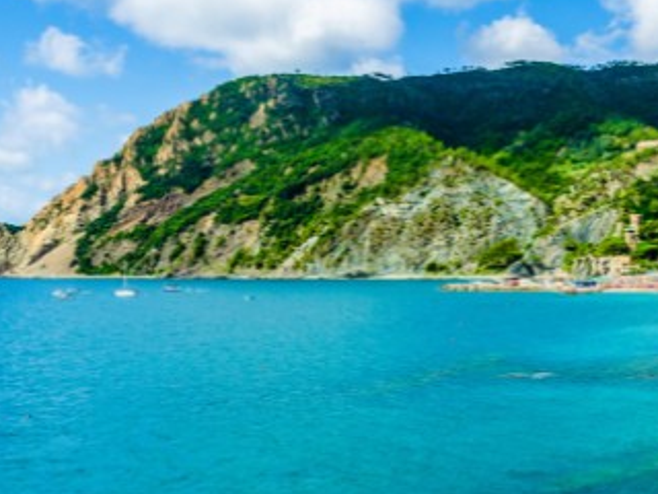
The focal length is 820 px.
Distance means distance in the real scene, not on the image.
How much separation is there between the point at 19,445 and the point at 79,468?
251 inches

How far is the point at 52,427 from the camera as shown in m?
45.8

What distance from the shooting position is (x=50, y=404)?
2087 inches

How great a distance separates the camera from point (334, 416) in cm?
4608

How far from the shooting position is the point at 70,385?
6056 centimetres

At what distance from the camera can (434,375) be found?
60238 millimetres

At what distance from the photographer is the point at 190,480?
3381cm

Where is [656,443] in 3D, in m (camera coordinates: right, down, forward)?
(15.11, 9.08, 35.93)

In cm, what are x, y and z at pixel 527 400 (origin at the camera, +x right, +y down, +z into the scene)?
(1221, 942, 4895)

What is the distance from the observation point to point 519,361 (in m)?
66.9

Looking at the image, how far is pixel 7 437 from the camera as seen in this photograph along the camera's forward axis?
4362cm

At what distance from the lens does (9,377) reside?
65.5m

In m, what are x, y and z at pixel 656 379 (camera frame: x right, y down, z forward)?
(22.68, 9.21, 54.04)
